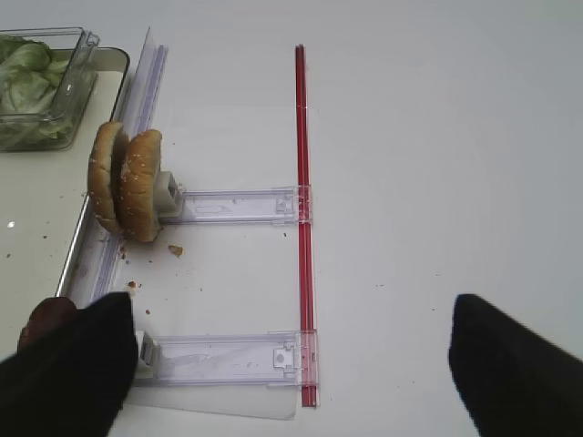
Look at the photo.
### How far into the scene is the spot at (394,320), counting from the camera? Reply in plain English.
The spot at (394,320) sits about 324 mm away.

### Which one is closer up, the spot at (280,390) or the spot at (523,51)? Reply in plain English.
That's the spot at (280,390).

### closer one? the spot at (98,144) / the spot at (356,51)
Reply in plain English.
That would be the spot at (98,144).

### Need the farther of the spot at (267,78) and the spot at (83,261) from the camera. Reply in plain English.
It would be the spot at (267,78).

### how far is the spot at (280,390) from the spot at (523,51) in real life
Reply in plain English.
Best guess: 433 mm.

